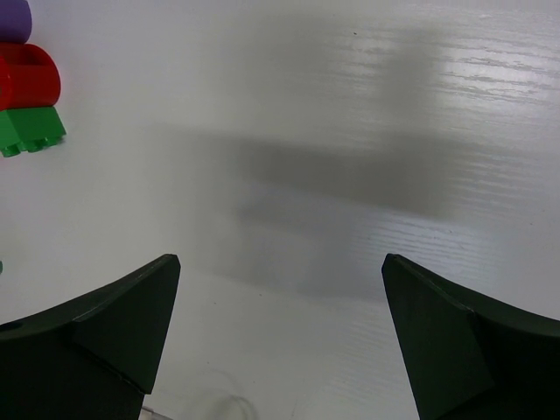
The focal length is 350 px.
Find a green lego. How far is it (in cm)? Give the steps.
Pixel: (31, 130)
Edges: (30, 108), (33, 151)
Apparent span = √((33 - 30)² + (151 - 108)²) = 43 px
Physical span ≈ 2.6 cm
Depth = focal length · physical span / apparent span = 350 · 2.6 / 43 = 21.2 cm
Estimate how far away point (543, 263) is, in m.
0.167
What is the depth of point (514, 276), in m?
0.173
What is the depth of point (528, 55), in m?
0.140
